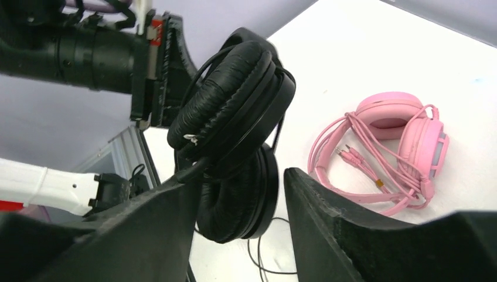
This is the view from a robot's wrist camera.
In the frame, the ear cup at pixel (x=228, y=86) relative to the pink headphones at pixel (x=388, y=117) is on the left.
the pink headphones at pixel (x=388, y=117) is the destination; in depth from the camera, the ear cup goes farther
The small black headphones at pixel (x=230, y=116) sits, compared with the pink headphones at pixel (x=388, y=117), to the left in the photo.
